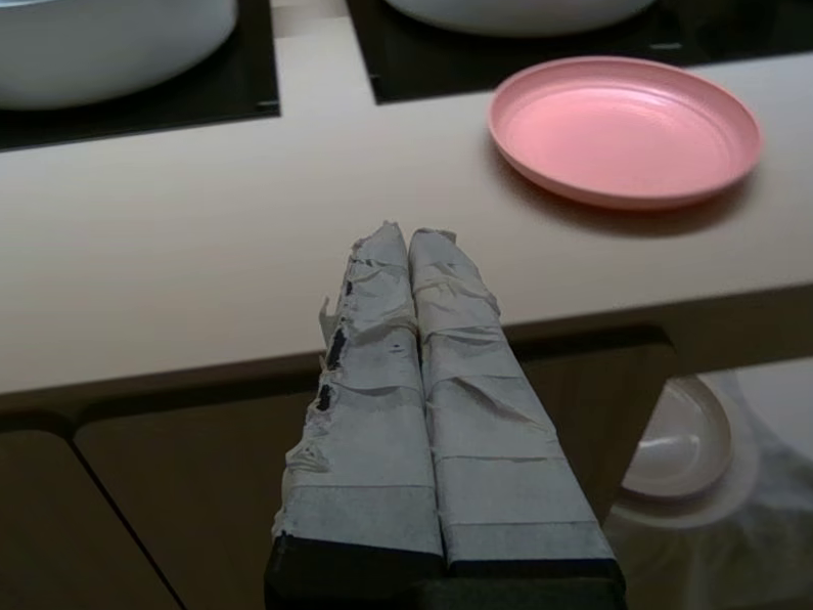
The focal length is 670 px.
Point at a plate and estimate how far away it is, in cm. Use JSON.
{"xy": [624, 128], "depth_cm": 54.0}
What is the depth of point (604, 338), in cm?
42.7
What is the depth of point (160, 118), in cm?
58.9
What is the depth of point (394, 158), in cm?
52.9
